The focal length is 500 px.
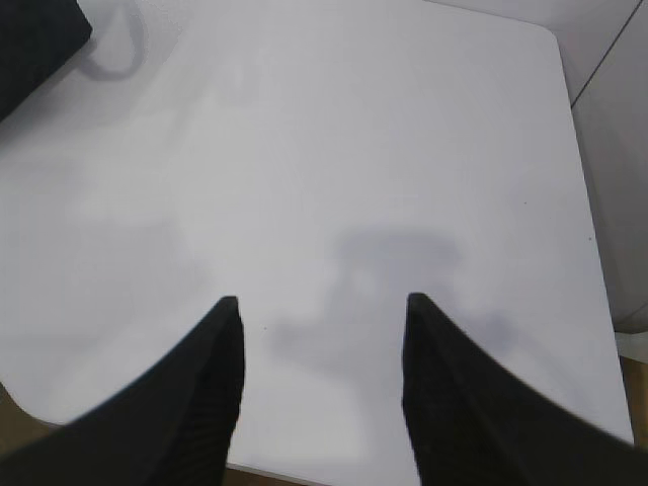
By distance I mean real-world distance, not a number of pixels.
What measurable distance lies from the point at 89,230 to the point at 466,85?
0.42m

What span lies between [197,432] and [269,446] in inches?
10.67

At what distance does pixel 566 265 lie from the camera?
0.43m

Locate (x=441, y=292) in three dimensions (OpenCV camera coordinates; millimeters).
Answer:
(94, 55, 404)

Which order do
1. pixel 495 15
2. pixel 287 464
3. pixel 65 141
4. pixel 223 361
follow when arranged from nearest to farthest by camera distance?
pixel 223 361, pixel 287 464, pixel 65 141, pixel 495 15

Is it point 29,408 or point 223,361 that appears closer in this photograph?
point 223,361

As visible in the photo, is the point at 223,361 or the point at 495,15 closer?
the point at 223,361

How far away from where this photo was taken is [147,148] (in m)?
0.46

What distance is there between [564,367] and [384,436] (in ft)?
0.50

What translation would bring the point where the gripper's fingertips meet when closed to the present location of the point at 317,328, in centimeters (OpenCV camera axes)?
(-0.5, 5.3, 25.2)

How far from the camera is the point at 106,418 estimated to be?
0.231 ft

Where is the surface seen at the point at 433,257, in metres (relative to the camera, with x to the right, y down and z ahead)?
(0.092, 0.028, 0.423)

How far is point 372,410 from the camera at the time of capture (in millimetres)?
343

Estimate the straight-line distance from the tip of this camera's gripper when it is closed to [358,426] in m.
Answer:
0.24

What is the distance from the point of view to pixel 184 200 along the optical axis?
426 millimetres

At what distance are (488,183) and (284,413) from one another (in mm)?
288

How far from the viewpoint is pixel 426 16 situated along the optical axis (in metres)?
0.64

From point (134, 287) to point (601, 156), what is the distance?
56.5cm

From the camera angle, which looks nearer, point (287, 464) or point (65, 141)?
point (287, 464)

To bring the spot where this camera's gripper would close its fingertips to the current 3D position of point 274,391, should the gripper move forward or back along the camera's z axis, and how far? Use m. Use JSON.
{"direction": "forward", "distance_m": 0.221}

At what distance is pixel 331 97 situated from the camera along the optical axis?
527 mm

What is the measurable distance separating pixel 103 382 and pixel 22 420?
50 millimetres

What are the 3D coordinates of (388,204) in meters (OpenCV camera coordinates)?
(0.056, -0.019, 0.451)

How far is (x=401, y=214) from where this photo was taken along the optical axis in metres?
0.45

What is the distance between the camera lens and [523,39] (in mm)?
630

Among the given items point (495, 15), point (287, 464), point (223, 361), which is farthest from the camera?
point (495, 15)

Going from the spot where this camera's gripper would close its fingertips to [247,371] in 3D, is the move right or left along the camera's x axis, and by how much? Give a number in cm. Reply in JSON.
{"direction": "left", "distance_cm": 5.4}
